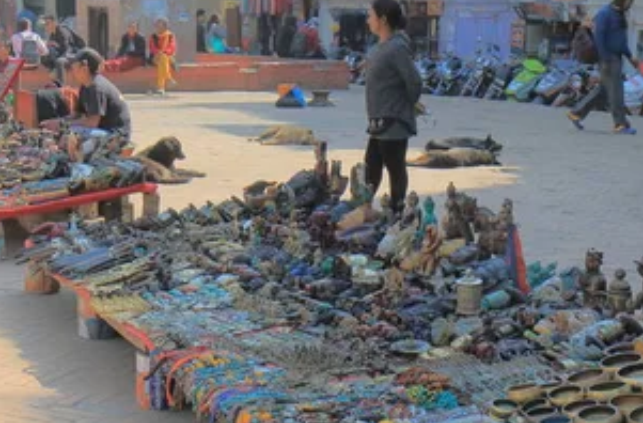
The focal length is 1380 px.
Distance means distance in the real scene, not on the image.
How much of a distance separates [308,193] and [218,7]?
49.5 metres

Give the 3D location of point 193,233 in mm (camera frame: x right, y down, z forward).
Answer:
(-725, 126, 7794)

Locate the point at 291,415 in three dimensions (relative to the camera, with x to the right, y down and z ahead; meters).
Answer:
(-0.10, 0.69, 4.66)

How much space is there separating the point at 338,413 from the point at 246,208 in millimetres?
3623

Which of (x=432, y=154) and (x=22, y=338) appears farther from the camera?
(x=432, y=154)

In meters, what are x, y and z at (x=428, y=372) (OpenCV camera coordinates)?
(0.39, 0.59, 5.12)

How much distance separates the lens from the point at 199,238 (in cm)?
768

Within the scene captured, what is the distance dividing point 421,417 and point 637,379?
721 mm

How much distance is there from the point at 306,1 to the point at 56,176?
119ft

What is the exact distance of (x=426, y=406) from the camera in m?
4.79

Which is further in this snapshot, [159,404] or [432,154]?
[432,154]

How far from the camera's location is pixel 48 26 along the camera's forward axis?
73.7 ft

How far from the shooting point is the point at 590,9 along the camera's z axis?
31.0 metres

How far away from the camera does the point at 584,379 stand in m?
4.78

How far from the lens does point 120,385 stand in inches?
246

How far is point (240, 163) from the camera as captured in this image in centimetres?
1414

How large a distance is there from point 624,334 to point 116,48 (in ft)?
64.6

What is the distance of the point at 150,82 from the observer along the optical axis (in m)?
23.8

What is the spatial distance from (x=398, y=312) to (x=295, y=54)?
114 feet

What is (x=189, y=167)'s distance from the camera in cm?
1360

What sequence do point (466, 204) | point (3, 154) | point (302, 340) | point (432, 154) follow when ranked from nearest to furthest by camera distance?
point (302, 340) < point (466, 204) < point (3, 154) < point (432, 154)

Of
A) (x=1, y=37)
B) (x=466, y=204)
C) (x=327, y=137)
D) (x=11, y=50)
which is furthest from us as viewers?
(x=1, y=37)

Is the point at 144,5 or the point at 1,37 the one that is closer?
the point at 144,5
